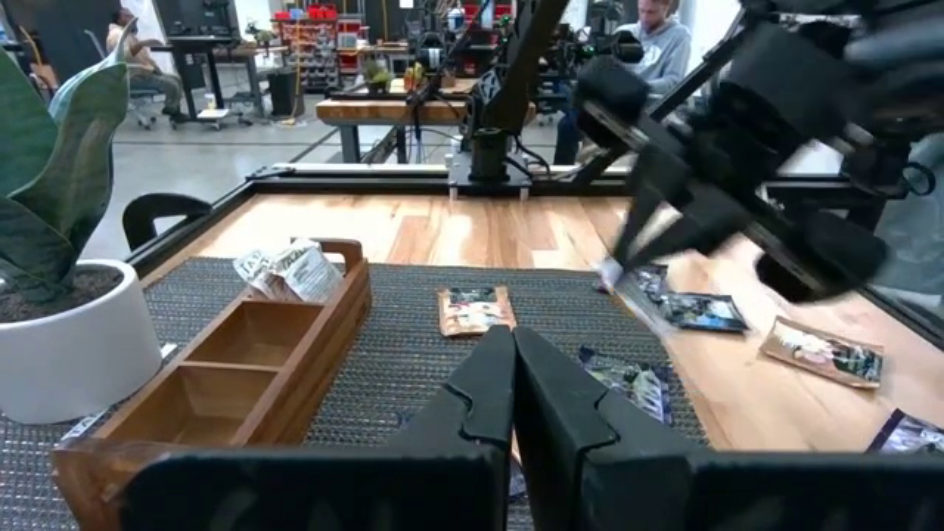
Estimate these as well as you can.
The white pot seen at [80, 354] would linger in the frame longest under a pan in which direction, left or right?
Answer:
left
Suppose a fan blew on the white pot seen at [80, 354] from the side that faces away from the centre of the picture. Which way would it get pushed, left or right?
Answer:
right
